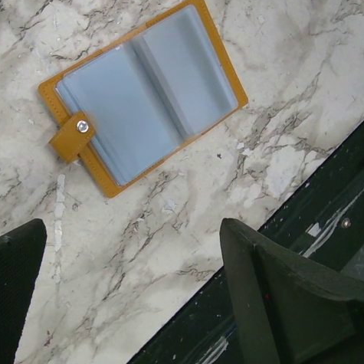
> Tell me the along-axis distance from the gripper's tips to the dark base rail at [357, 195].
15.2 centimeters
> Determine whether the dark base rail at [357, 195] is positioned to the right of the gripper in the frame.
Yes
